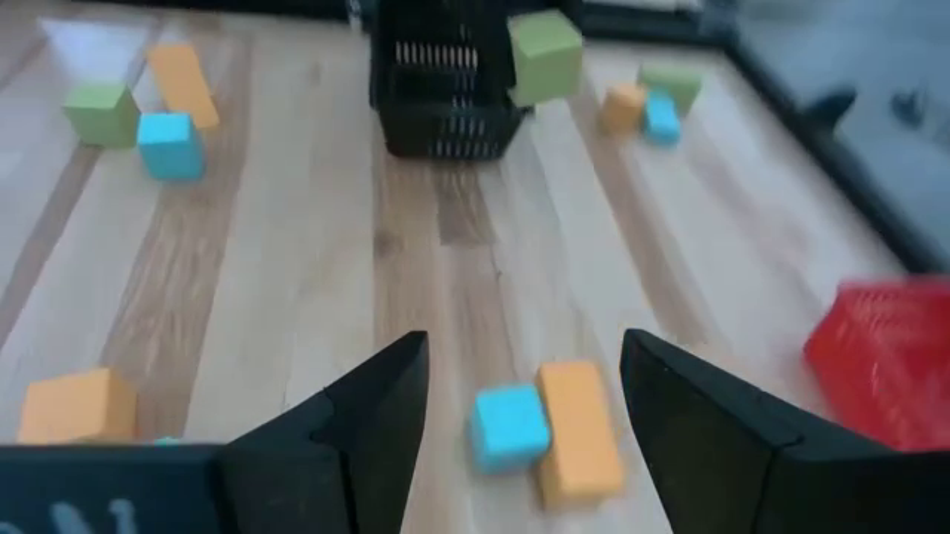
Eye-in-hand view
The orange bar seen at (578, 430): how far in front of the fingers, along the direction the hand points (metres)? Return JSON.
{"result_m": 0.086}
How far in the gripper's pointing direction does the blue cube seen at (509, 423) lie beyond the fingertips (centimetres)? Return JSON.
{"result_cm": 8.4}
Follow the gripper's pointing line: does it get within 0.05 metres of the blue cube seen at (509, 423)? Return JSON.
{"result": false}
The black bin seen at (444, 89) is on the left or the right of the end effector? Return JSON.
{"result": "left"}
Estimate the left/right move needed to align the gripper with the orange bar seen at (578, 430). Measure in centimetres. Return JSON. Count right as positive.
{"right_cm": 3.4}
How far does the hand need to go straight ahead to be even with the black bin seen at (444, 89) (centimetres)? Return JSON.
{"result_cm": 36.1}
